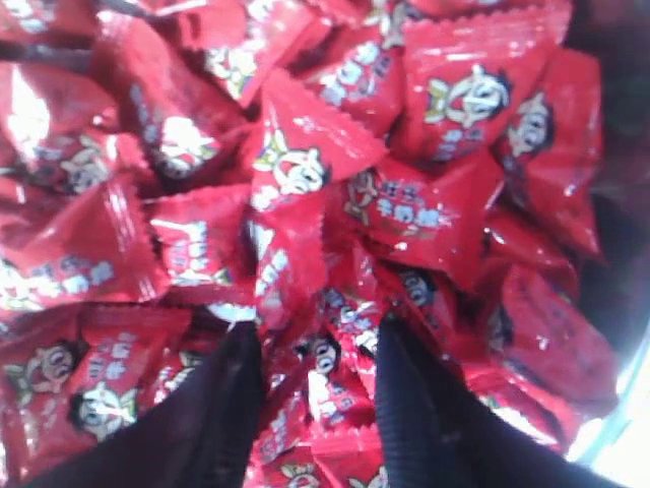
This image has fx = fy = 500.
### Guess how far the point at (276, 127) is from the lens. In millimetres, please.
96 mm

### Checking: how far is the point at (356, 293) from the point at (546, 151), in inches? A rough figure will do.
2 in

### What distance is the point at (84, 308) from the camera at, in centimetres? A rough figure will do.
12 cm

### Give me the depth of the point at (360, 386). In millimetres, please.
123 mm

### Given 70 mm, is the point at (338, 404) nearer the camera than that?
no

